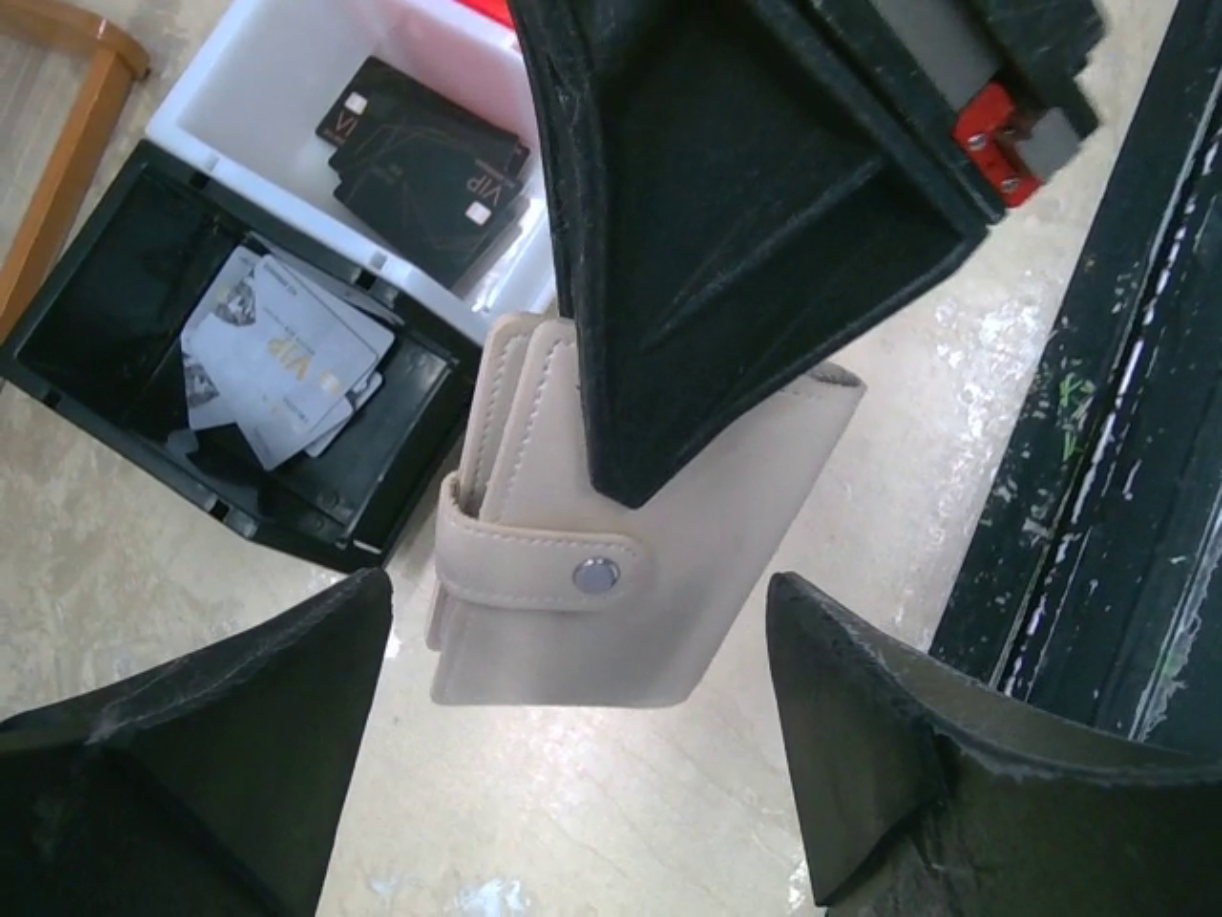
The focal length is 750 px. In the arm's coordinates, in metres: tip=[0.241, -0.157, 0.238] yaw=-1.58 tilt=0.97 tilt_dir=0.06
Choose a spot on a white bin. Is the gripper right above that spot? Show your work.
White bin: pixel (260, 85)
Spot straight below the gripper: (588, 587)
Error right in the image ~ -0.179 m
Error up in the image ~ 0.231 m
Image right, in the arm's axes = (cos(yaw), sin(yaw)) = (cos(-1.58), sin(-1.58)) = (-0.009, -1.000)
Image up, in the arm's axes = (-sin(yaw), cos(yaw)) = (1.000, -0.009)
Move = error right * image right + error up * image up = -0.179 * (-0.009, -1.000) + 0.231 * (1.000, -0.009) = (0.233, 0.177) m
New position = tip + move = (0.241, -0.157) + (0.233, 0.177) = (0.474, 0.020) m
Distance to move = sqrt(0.233**2 + 0.177**2) = 0.293 m
Lined up (within 0.02 m)? 0.293 >= 0.02, so no
